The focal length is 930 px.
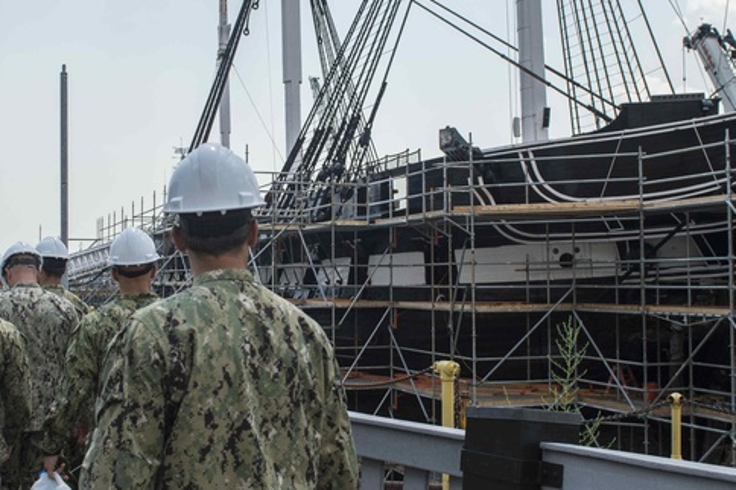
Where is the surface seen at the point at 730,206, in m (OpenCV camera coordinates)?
(4.84, -0.52, 12.80)

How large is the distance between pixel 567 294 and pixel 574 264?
2.57 ft

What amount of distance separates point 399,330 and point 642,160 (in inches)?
216

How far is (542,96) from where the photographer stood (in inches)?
686

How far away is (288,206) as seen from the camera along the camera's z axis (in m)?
21.9

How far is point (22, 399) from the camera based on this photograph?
16.9ft

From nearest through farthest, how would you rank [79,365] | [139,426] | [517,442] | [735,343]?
[139,426] < [517,442] < [79,365] < [735,343]

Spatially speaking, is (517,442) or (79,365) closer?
(517,442)

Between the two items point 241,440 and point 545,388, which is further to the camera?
point 545,388

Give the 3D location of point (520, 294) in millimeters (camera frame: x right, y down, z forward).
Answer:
(2602, 845, 16147)

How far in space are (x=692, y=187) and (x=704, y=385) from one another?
319cm

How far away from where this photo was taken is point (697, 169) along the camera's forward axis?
47.9 feet

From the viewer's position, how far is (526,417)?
125 inches

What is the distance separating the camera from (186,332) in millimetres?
2255

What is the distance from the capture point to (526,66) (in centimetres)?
1731

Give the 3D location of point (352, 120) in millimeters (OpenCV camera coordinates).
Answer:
(-434, -3200, 23915)

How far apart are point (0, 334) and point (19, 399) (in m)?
0.39

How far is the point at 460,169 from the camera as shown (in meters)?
16.2

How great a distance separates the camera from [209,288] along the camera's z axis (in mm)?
2385

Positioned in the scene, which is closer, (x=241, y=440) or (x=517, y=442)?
(x=241, y=440)

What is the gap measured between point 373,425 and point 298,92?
26.2m

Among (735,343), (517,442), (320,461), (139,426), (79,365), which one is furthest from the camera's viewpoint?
(735,343)

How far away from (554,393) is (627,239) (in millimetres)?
2970
